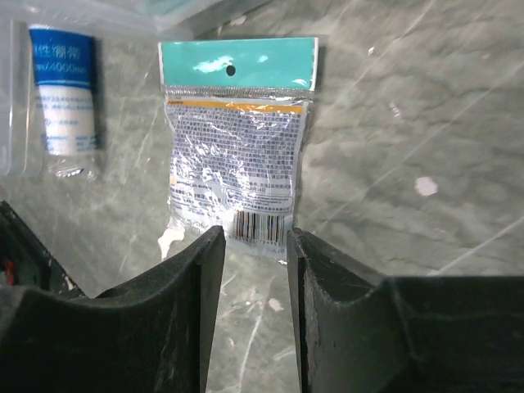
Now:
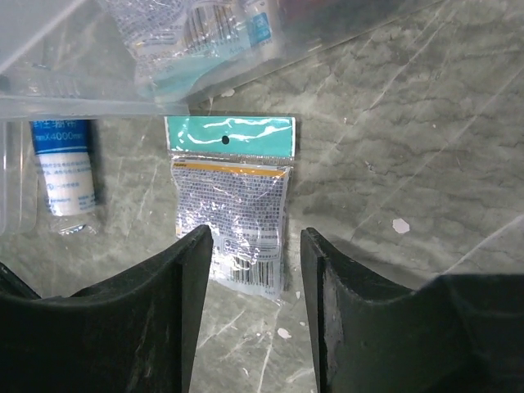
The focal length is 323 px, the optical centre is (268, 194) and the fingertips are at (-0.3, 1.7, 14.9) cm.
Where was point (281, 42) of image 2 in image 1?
out of view
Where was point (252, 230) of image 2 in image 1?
[260, 178]
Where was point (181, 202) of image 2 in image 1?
[176, 146]
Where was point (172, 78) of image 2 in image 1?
out of view
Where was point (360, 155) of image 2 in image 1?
[385, 96]
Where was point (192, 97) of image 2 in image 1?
[196, 20]
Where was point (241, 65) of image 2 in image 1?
out of view
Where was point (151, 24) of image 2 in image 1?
out of view
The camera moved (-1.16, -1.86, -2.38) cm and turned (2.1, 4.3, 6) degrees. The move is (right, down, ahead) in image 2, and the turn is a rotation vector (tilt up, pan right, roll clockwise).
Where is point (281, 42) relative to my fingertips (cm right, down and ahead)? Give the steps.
Same point in image 1: out of view, so can't triangulate
Depth by eye ≈ 13.7 cm
Right of the camera = (x - centre x) × depth / focal length = (281 - 268) × 13.7 / 323 = 0.6 cm
Down from the camera = (y - centre y) × depth / focal length = (42 - 194) × 13.7 / 323 = -6.4 cm
From the fingertips = (right, down, depth) - fingertips = (0.6, -6.4, 13.7) - (-0.3, 1.7, 14.9) = (0.9, -8.1, -1.2) cm
Between the fingers? no
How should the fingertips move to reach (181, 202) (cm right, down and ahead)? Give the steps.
Same point in image 1: (176, 146)
Lens distortion: small
Corrected for the turn = (176, 146) rotated by (-2.1, -4.3, -6) degrees = (146, 168)
Parallax in x = 146 - 181 = -35 px
Pixels from centre = 146 - 268 = -122 px
Depth = (focal length × move right - pixels from centre × move ahead) / parallax = (323 × (-1.16) - (-122) × (-2.38)) / (-35) = (-374.68 - 290.36) / (-35) = -665.04 / (-35) = 19.0 cm
Right of the camera = (x - centre x) × depth / focal length = (181 - 268) × 19.0 / 323 = -5.1 cm
Down from the camera = (y - centre y) × depth / focal length = (202 - 194) × 19.0 / 323 = 0.5 cm
From the fingertips = (right, down, depth) - fingertips = (-5.1, 0.5, 19.0) - (-0.3, 1.7, 14.9) = (-4.8, -1.2, 4.1) cm
Between the fingers? no
